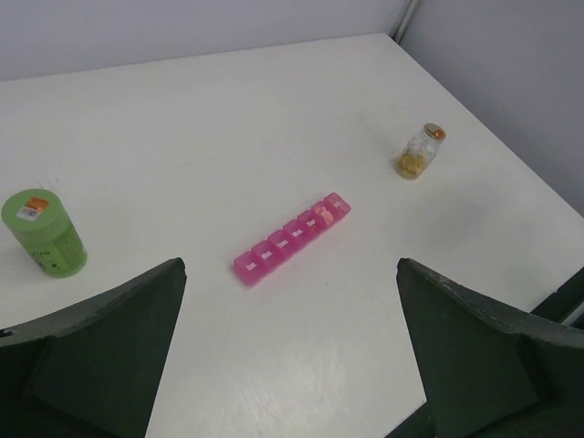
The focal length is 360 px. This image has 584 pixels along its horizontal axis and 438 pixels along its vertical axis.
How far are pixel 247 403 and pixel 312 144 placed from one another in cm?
41.5

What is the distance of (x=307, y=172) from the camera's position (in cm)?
57.8

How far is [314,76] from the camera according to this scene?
28.90 inches

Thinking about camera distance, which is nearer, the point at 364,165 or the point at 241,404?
the point at 241,404

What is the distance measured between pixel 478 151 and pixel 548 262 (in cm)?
25.1

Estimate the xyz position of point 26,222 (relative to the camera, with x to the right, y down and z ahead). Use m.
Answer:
(-0.248, -0.002, 0.327)

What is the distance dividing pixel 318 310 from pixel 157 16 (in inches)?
22.23

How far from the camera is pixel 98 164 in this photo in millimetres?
496

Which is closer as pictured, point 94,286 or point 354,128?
point 94,286

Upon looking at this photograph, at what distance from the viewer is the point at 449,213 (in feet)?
1.98

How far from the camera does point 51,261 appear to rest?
0.38 meters

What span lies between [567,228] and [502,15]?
455 millimetres

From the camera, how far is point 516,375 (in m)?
0.07

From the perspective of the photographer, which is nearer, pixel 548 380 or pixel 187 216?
pixel 548 380

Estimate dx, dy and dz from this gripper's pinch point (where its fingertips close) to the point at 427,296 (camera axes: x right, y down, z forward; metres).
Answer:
(0.045, 0.006, -0.033)

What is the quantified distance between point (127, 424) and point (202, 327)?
0.32m

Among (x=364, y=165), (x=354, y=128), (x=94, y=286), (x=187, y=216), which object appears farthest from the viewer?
(x=354, y=128)

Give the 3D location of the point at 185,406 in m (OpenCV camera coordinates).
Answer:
(-0.111, 0.184, 0.361)

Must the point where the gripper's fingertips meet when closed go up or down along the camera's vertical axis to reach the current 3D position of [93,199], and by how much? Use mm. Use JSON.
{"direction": "up", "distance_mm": 50}

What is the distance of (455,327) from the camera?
9.6 cm

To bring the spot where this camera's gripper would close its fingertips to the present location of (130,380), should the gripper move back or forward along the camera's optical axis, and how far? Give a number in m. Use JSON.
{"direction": "back", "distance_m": 0.049}

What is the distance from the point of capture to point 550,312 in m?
0.54

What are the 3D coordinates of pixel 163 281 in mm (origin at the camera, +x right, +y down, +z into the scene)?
(-46, 20, 125)

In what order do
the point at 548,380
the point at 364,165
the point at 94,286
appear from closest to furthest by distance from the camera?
the point at 548,380
the point at 94,286
the point at 364,165

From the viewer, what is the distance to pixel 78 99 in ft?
1.83

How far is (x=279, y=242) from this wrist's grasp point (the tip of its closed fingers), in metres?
0.32

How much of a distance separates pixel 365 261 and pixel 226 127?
314 mm
